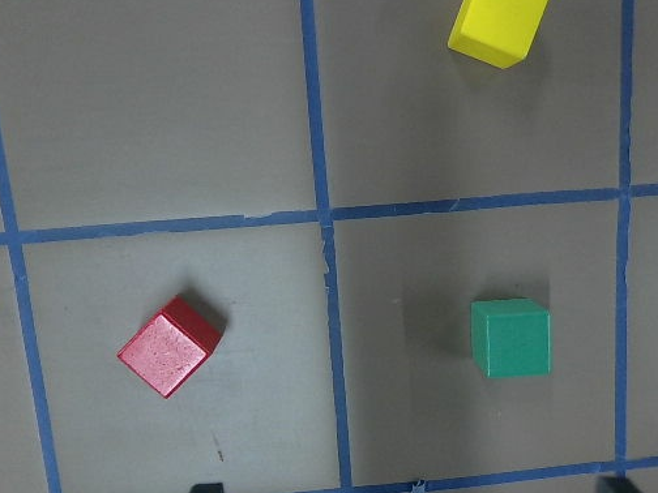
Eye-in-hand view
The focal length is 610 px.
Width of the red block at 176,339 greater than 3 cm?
Yes.
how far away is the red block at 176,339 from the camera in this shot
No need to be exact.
0.44 m.
